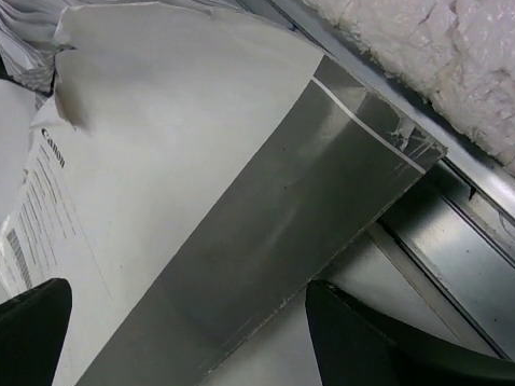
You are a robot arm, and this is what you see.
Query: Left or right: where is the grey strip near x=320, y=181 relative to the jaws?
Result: right
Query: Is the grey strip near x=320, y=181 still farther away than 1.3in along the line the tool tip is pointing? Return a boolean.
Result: false
